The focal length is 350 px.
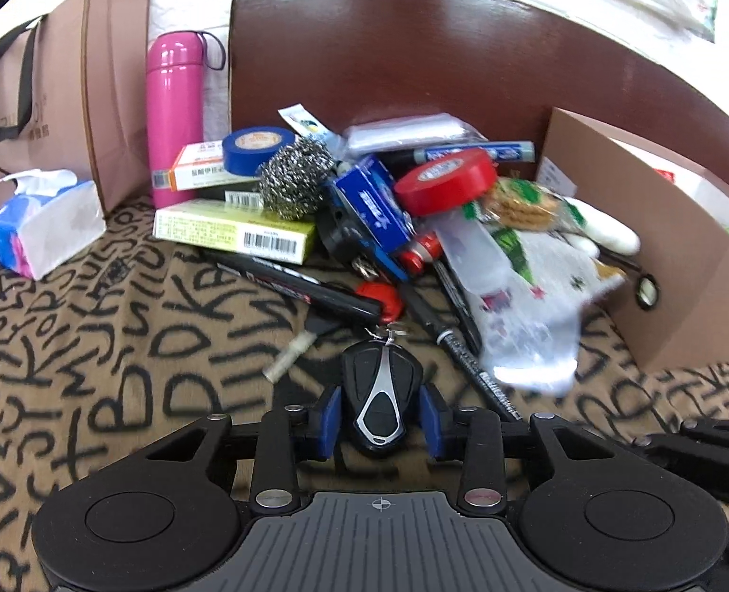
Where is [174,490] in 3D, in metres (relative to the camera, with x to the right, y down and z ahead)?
(-0.039, 0.039, 0.057)

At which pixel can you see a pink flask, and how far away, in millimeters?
(174, 107), 284 millimeters

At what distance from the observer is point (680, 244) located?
0.154 m

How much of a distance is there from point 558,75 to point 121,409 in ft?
1.567

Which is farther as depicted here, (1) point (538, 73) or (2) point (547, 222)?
(1) point (538, 73)

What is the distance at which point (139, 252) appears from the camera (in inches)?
9.50

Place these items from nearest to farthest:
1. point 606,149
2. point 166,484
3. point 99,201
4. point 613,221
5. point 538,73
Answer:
1. point 166,484
2. point 613,221
3. point 606,149
4. point 99,201
5. point 538,73

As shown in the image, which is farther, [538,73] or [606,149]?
[538,73]

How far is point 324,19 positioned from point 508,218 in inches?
10.81

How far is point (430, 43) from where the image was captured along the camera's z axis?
0.948ft

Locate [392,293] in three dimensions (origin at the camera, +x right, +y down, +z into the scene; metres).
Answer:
(0.018, -0.002, 0.222)

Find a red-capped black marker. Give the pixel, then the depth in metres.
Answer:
[307, 285], 0.209 metres

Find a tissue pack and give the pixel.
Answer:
(42,226)

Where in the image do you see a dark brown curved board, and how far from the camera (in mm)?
(435, 60), 299 mm

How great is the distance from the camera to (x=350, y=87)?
12.64 inches

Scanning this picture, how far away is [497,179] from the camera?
225 mm

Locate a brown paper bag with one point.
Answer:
(56, 83)

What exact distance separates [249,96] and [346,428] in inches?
13.69

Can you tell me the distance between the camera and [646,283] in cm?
18.9

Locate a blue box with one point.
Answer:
[374,211]

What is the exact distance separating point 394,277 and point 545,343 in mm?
102

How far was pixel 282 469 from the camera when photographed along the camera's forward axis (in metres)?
0.070

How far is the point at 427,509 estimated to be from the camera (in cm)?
5.6
